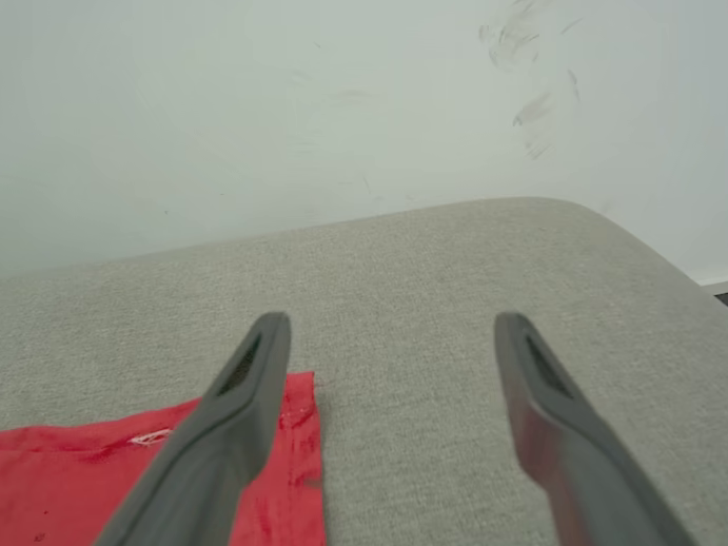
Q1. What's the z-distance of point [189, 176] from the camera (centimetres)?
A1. 60.4 centimeters

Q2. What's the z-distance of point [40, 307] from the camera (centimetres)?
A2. 38.4 centimeters

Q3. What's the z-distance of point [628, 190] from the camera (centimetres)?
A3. 70.4 centimeters

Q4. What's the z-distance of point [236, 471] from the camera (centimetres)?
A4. 7.7 centimeters

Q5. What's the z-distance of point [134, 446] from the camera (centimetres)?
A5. 23.6 centimeters

